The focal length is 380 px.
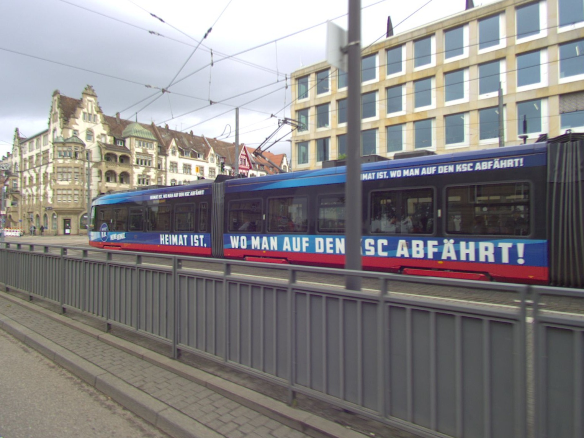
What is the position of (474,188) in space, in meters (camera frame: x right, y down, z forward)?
(4.28, -0.71, 9.31)

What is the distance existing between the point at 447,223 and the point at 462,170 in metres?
1.29

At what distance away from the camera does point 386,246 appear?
10587 mm

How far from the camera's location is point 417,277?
1018 centimetres

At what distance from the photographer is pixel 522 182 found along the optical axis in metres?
8.80

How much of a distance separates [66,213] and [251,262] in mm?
59544

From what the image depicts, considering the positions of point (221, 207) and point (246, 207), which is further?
point (246, 207)

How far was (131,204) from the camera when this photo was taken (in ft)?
63.2

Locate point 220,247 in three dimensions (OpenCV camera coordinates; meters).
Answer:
(-2.87, 1.10, 15.01)

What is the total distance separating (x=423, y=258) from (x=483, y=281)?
56.0 inches

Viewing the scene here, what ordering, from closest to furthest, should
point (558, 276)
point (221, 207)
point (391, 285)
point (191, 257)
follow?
1. point (558, 276)
2. point (391, 285)
3. point (221, 207)
4. point (191, 257)

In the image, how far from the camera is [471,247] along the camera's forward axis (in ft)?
30.5

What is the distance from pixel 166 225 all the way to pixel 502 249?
54.9 ft

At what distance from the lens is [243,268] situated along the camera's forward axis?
551 inches

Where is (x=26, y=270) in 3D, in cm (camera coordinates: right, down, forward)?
(-450, 85, 622)

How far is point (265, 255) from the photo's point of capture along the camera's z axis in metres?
13.4

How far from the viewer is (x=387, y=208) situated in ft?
36.9

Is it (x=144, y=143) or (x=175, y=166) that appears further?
(x=175, y=166)

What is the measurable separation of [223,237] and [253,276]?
125 inches

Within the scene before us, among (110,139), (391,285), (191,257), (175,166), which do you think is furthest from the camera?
(175,166)

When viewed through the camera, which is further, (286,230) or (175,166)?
(175,166)

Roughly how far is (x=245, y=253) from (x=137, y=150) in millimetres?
63559

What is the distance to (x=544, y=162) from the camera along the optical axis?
8.48 m
